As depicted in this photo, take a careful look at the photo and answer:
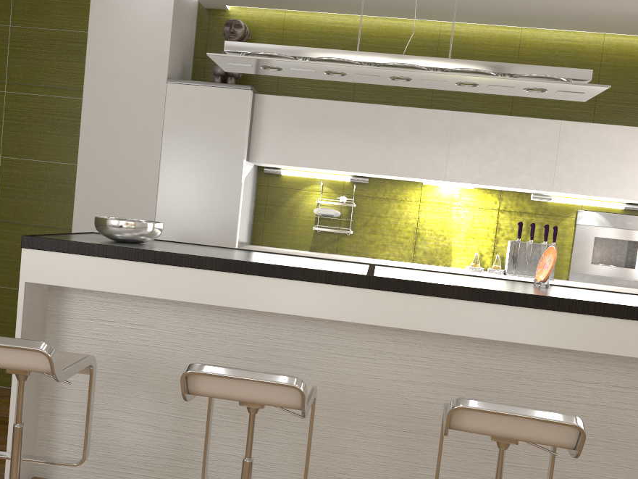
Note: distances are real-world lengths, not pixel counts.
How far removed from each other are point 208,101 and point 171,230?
0.83 meters

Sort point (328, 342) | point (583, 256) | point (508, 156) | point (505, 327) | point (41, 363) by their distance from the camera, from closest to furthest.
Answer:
point (41, 363) → point (505, 327) → point (328, 342) → point (508, 156) → point (583, 256)

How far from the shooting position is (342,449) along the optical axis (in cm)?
281

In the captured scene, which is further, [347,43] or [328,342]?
[347,43]

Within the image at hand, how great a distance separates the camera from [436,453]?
277 cm

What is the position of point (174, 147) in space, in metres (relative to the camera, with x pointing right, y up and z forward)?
(-0.90, 0.57, 4.01)

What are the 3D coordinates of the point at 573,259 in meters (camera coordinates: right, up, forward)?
(1.67, -0.13, 4.23)

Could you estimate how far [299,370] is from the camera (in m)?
2.81

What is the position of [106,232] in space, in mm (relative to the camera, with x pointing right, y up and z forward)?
(-954, 29, 2877)

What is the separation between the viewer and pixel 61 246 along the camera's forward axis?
106 inches

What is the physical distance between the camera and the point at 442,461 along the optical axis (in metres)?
2.76

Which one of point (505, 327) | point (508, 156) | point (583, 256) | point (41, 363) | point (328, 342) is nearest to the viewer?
point (41, 363)

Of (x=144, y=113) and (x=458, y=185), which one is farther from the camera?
(x=458, y=185)

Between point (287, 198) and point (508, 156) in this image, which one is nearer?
point (508, 156)

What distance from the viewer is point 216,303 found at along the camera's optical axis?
263cm

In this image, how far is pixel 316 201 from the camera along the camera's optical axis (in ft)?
14.2

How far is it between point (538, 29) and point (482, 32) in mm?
353

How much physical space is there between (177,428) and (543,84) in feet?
7.14

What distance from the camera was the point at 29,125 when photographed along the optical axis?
13.4ft

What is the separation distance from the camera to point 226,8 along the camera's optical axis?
438 centimetres

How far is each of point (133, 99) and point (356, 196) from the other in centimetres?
157

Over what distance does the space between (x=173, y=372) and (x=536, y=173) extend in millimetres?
2446

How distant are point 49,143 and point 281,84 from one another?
5.11 feet
